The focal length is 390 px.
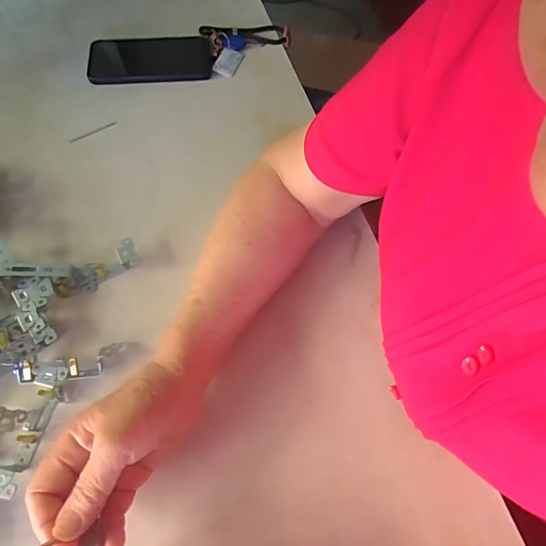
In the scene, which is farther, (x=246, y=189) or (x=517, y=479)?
(x=246, y=189)

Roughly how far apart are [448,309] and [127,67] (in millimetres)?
603

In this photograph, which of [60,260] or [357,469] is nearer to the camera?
[357,469]

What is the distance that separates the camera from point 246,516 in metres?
0.33

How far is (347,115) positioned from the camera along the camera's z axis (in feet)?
0.99

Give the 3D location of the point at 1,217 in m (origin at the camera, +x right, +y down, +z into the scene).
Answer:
(-0.306, -0.063, 0.441)

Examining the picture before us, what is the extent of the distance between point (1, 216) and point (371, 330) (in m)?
0.43

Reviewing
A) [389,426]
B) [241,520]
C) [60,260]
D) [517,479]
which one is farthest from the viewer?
[60,260]

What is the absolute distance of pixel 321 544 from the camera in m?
0.32

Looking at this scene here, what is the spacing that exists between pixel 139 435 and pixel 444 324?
224 mm

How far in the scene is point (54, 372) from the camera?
35.1 cm

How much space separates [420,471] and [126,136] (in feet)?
1.70

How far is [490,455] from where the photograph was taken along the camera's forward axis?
0.25 metres

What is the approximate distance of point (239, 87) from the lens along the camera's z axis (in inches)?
21.20

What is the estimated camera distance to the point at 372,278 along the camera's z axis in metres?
0.43

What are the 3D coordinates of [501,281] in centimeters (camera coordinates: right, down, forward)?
(13.8, 0.5, 23.6)

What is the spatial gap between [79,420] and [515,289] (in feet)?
1.01

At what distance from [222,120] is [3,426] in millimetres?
424

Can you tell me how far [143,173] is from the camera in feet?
1.74

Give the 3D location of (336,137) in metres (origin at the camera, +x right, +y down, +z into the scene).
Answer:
(0.051, -0.109, 0.313)

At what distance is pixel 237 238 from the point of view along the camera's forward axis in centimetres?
35.4

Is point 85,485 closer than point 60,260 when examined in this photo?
Yes

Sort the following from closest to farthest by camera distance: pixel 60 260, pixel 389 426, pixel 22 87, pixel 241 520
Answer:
pixel 241 520, pixel 389 426, pixel 60 260, pixel 22 87
